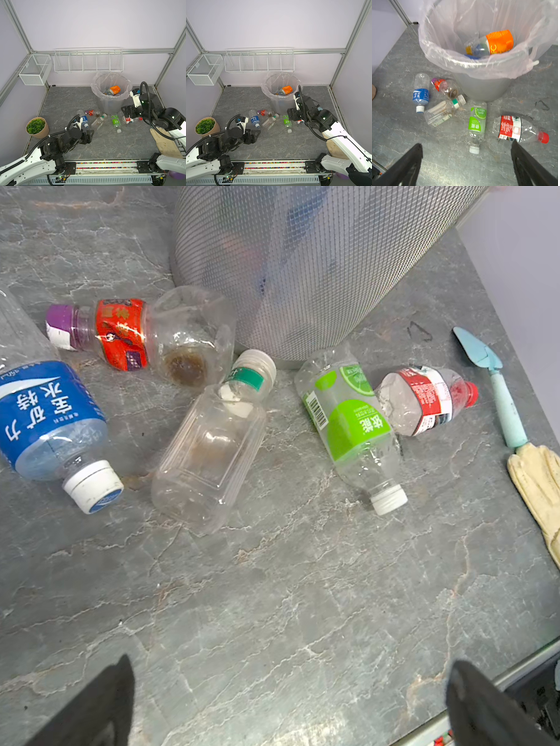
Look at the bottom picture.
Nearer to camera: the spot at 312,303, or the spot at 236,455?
spot at 236,455

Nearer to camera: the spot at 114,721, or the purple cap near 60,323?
spot at 114,721

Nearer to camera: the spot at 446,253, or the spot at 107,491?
spot at 107,491

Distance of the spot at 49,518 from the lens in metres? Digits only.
0.266

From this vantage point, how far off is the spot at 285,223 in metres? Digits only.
0.269

